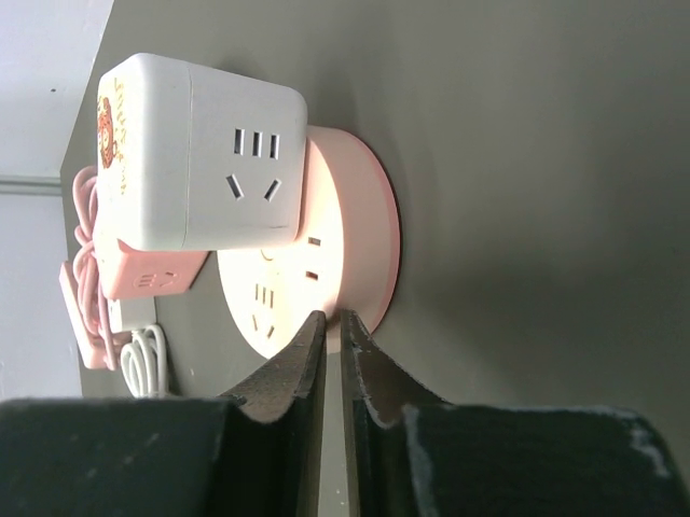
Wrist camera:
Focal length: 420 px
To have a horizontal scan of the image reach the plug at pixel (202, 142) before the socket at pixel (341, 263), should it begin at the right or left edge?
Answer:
left
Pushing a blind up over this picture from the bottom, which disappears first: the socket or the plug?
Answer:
the socket
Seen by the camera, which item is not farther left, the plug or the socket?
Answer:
the socket
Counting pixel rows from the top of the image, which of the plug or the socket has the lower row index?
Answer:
the plug
